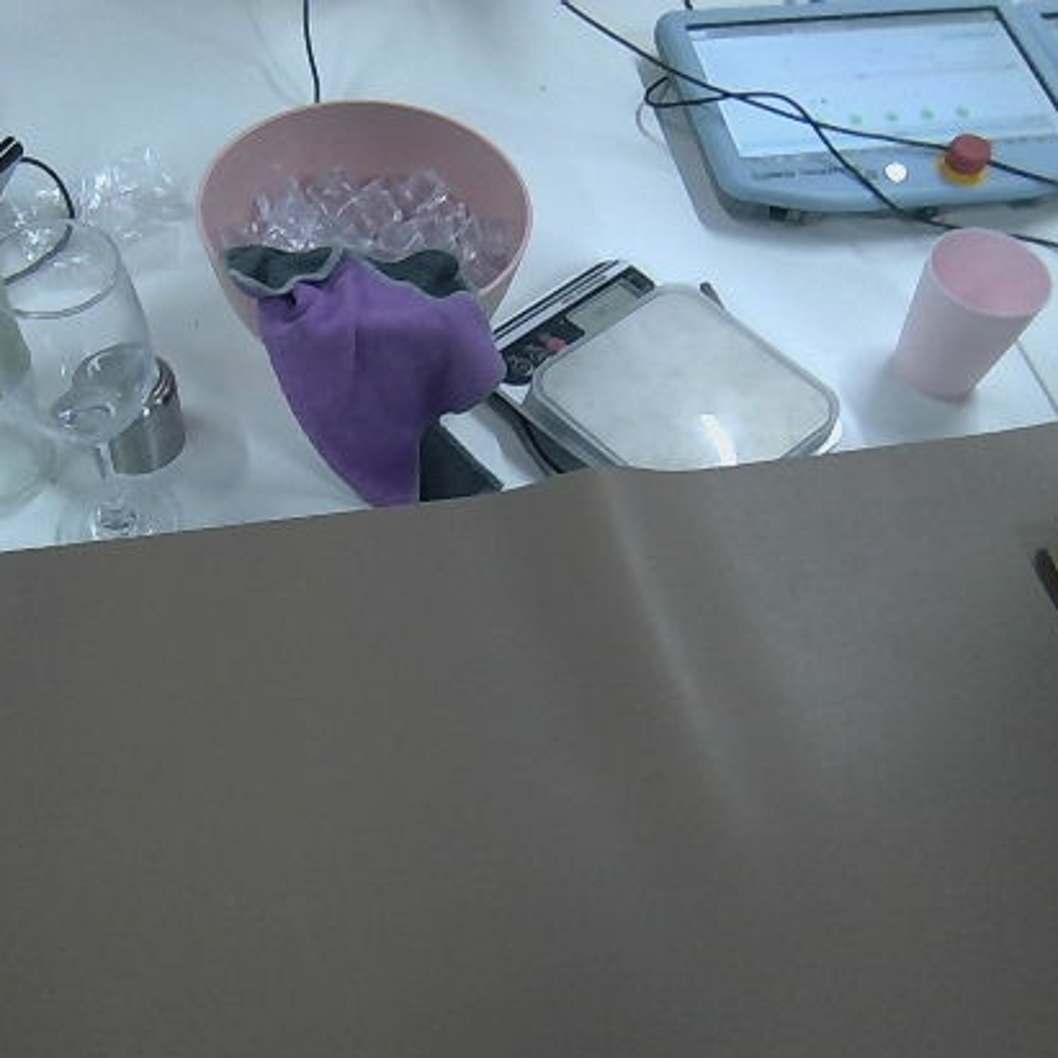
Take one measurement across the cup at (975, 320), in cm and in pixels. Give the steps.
Physical size ≈ 6.5 cm
Opposite edges: (923, 278), (1007, 347)
Size in the image = sqrt((1007 - 923)^2 + (347 - 278)^2) = 109 px
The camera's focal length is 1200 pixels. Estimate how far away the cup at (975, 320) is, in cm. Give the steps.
Distance from the camera = focal length * physical size / size in the image = 1200 * 6.5 / 109 = 71.6 cm
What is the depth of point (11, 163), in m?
0.769
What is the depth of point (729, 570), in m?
0.570
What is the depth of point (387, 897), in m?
0.478
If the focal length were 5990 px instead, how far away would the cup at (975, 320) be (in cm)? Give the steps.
Distance from the camera = focal length * physical size / size in the image = 5990 * 6.5 / 109 = 357.2 cm
